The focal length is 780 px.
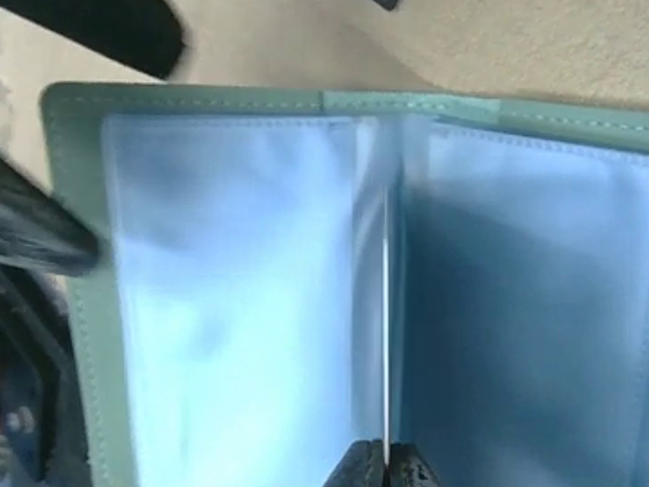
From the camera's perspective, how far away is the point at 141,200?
17.7 cm

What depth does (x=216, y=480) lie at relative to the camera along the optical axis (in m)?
0.19

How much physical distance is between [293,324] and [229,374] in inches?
0.83

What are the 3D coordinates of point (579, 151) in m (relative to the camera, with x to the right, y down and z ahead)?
(0.046, -0.016, 0.139)

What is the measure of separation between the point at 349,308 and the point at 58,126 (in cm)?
7.3

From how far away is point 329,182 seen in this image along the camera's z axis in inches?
6.63

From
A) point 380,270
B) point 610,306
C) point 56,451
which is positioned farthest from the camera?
point 56,451

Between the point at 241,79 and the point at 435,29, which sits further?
the point at 241,79

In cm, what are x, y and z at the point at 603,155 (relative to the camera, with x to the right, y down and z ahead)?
(4.9, -1.5, 13.6)

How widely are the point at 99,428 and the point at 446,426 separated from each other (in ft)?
0.28

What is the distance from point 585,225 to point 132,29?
3.92 inches

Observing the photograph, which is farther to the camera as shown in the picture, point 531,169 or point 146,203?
point 146,203

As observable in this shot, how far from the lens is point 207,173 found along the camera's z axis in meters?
0.17

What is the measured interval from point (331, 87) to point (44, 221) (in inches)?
3.34

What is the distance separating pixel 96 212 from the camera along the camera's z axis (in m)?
0.18

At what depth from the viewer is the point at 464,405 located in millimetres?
164

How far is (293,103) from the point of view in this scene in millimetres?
171

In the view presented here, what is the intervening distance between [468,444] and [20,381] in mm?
277

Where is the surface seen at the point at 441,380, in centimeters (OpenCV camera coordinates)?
(2.6, 3.0, 16.8)

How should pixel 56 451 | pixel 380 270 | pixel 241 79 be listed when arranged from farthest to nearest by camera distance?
pixel 56 451 → pixel 241 79 → pixel 380 270

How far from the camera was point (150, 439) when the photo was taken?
0.631 ft

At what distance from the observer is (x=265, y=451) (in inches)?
7.26

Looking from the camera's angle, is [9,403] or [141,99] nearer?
[141,99]
